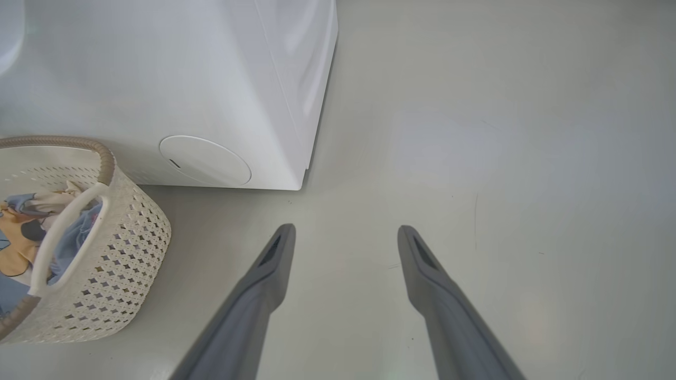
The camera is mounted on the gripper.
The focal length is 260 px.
Prompt: Work out how much farther the spot at pixel x=589, y=25 lies from the camera than the spot at pixel x=188, y=176 does. Report lengths in millimeters. A rough figure will do. Return JSON.
Response: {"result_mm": 155}

Prompt: Next: depth of the spot at pixel x=479, y=203 minus depth of the spot at pixel x=274, y=277. Report lengths in millimeters. A rough figure will do. Return JSON.
Response: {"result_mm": 260}

Prompt: What's the camera's distance to the round white cap seen at x=204, y=167 (millimeters)? A rough figure will do. Return JSON.
Response: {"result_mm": 323}

